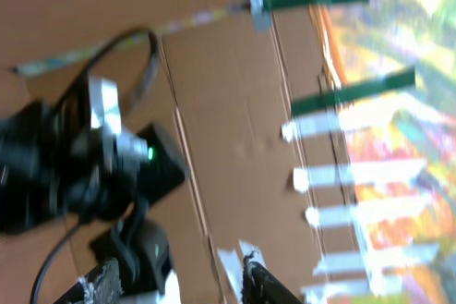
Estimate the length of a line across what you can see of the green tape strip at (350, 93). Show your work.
Physical size ≈ 31.6 cm
Endpoints: (292, 110), (415, 75)
Size in pixels = √((415 - 292)² + (110 - 75)²) = 128 px
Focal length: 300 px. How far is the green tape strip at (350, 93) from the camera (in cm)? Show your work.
Distance from the camera = focal length × physical size / size in pixels = 300 × 31.6 / 128 = 74.1 cm
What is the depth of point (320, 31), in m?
0.786
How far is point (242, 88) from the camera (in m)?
0.829
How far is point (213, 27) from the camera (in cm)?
82.6
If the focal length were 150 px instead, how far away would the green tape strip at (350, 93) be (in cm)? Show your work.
Distance from the camera = focal length × physical size / size in pixels = 150 × 31.6 / 128 = 37.0 cm
